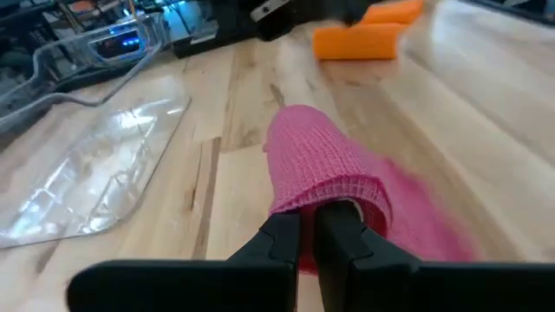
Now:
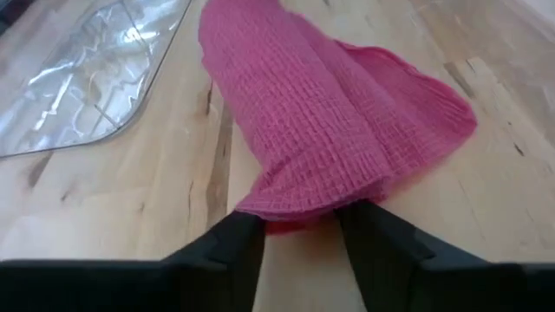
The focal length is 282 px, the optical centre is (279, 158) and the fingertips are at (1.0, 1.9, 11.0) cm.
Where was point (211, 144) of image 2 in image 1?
[192, 235]
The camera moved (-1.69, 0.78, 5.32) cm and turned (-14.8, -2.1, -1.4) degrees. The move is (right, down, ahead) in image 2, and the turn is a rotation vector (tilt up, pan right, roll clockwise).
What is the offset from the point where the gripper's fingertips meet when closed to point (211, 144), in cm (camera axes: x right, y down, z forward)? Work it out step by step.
In image 1: (192, 235)
Lens distortion: small, but there's too little parallax to triangulate reliably
Depth ≈ 15.8 cm
Right of the camera = (x - centre x) · depth / focal length = (211 - 279) · 15.8 / 282 = -3.8 cm
Down from the camera = (y - centre y) · depth / focal length = (144 - 158) · 15.8 / 282 = -0.8 cm
From the fingertips = (right, down, depth) - fingertips = (-3.8, -0.8, 15.8) - (1.0, 1.9, 11.0) = (-4.8, -2.7, 4.8) cm
If I closed now, would that point be between the fingertips? no
